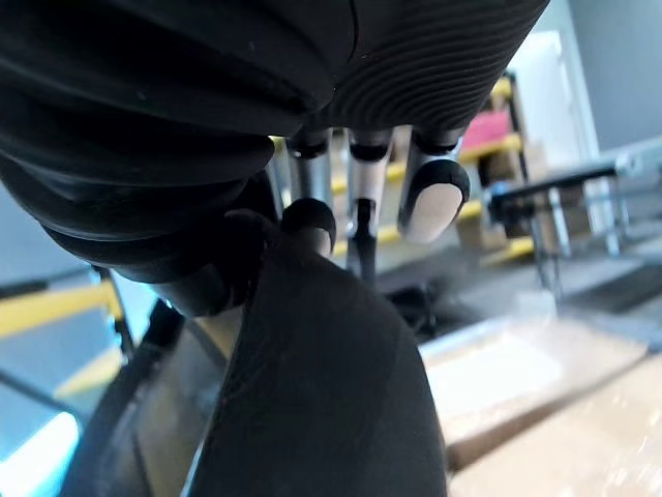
what depth is the point at 276,332 at
In metres, please.
Answer:
0.073
Which is closer: the point at 133,451, the point at 427,450?
Answer:
point at 427,450
Distance of the point at 145,281 from the lens, in metres?
Answer:
0.076
Work out which of the point at 410,122 and the point at 498,52 is closer to the camera.
Answer:
point at 498,52
